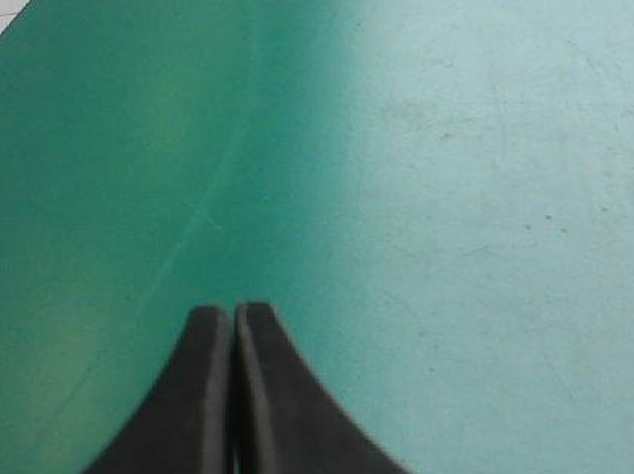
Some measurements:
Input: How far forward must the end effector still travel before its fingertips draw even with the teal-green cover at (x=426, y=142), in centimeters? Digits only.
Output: 31.3
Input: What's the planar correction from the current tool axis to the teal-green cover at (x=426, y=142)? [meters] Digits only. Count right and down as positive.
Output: (0.121, 0.071)
